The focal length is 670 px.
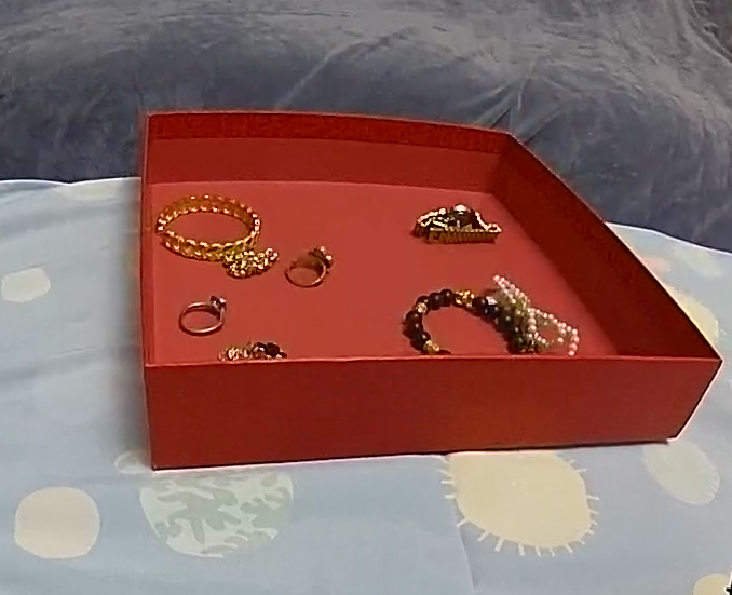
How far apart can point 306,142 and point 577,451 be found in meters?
0.251

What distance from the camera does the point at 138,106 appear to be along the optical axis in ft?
2.495

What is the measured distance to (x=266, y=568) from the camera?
0.653ft

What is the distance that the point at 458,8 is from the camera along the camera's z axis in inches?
42.39

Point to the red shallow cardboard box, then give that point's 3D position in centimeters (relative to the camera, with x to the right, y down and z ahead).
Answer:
(416, 408), at (1.8, 3.9, 23.6)

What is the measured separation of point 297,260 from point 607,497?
0.190 meters

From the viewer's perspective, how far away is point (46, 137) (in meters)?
0.741

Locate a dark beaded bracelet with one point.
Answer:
(447, 319)

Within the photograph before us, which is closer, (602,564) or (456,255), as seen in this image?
(602,564)

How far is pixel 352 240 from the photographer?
0.382m

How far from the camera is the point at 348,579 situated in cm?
20.2

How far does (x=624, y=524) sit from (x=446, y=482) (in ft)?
0.261

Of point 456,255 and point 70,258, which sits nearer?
point 70,258

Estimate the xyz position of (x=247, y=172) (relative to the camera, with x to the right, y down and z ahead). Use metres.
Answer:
(-0.072, -0.081, 0.419)

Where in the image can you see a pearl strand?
(540, 315)

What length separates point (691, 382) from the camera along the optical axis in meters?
0.270

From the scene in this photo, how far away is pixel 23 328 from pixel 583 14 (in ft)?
4.000

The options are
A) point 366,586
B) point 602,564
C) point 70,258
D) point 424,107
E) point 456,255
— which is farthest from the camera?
point 424,107

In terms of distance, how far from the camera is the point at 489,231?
402 millimetres

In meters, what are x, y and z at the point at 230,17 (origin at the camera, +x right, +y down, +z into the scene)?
(-0.158, -0.378, 0.822)
